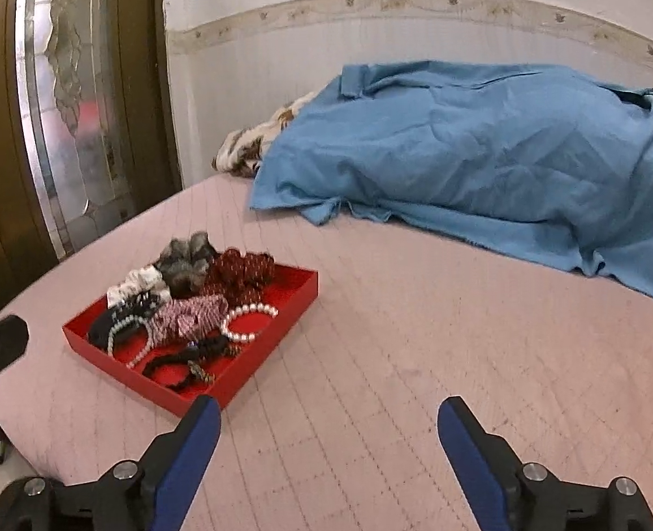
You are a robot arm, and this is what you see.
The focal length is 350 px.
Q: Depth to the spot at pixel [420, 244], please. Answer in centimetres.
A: 58.5 centimetres
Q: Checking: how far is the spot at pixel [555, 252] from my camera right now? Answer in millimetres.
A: 547 millimetres
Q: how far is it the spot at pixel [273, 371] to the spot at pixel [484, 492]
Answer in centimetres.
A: 28.3 centimetres
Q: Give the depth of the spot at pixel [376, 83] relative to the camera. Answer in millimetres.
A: 850 millimetres
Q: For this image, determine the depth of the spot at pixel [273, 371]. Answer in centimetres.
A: 32.9 centimetres
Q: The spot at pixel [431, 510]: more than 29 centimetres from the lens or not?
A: No
